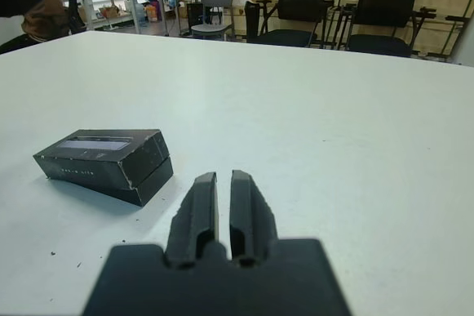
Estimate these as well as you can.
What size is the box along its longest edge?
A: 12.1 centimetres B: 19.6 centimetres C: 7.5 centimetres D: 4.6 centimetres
A: 12.1 centimetres
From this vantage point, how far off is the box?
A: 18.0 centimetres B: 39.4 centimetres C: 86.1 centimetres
A: 18.0 centimetres
